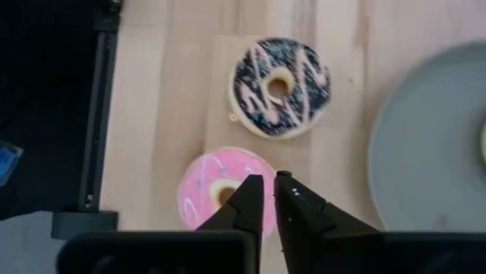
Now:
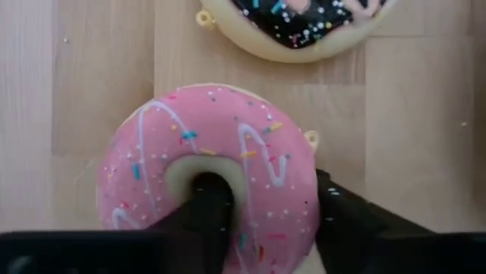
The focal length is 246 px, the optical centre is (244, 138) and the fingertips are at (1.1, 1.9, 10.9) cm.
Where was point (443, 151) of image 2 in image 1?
[348, 185]
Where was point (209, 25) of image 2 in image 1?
[236, 120]
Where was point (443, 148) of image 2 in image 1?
[348, 183]
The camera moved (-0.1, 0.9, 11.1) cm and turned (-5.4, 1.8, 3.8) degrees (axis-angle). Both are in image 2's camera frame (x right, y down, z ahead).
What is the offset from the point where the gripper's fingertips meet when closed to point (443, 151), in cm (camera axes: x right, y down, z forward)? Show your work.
Same point in image 1: (348, 185)
Lens distortion: small
With the camera's turn undone = (348, 185) rotated by (5.4, -1.8, -3.8) degrees = (340, 154)
Shift in x = 340 - 443 = -103 px
Pixels from centre = 340 - 244 = 96 px
Depth = (focal length × move right - pixels from centre × move ahead) / shift = (246 × (-0.1) - 96 × 11.1) / (-103) = (-24.6 - 1065.6) / (-103) = -1090.2 / (-103) = 10.6 cm
Right of the camera = (x - centre x) × depth / focal length = (443 - 244) × 10.6 / 246 = 8.6 cm
Down from the camera = (y - centre y) × depth / focal length = (151 - 138) × 10.6 / 246 = 0.6 cm
From the fingertips = (right, down, depth) - fingertips = (8.6, 0.6, 10.6) - (1.1, 1.9, 10.9) = (7.5, -1.3, -0.3) cm
Is that point where the fingertips would close? no
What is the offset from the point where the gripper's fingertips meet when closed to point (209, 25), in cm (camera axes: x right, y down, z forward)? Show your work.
Same point in image 1: (236, 120)
Lens distortion: small
With the camera's turn undone = (236, 120) rotated by (5.4, -1.8, -3.8) degrees = (226, 97)
Shift in y = 97 - 25 = 72 px
Pixels from centre = 97 - 138 = -41 px
Depth = (focal length × move down - pixels from centre × move ahead) / shift = (246 × 0.9 - (-41) × 11.1) / 72 = (221.4 - (-455.1)) / 72 = 676.5 / 72 = 9.4 cm
Right of the camera = (x - centre x) × depth / focal length = (209 - 244) × 9.4 / 246 = -1.3 cm
Down from the camera = (y - centre y) × depth / focal length = (25 - 138) × 9.4 / 246 = -4.3 cm
From the fingertips = (right, down, depth) - fingertips = (-1.3, -4.3, 9.4) - (1.1, 1.9, 10.9) = (-2.4, -6.2, -1.5) cm
Is that point where the fingertips would close? no
